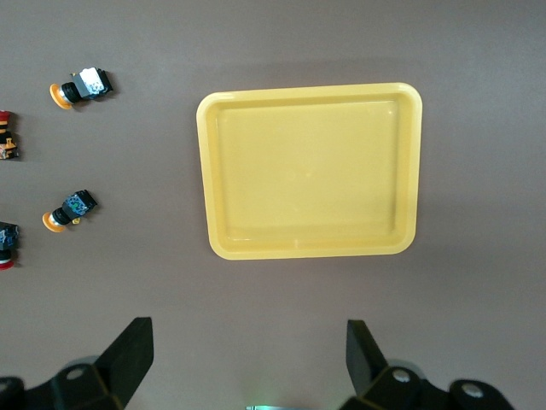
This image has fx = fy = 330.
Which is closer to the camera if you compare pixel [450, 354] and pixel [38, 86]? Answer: pixel [38, 86]
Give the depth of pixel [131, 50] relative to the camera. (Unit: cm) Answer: ~49.8 cm
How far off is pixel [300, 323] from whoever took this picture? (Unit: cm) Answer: ~60.5 cm
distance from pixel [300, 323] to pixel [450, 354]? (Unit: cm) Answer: ~28.6 cm
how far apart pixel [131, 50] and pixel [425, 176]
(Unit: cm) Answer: ~49.8 cm
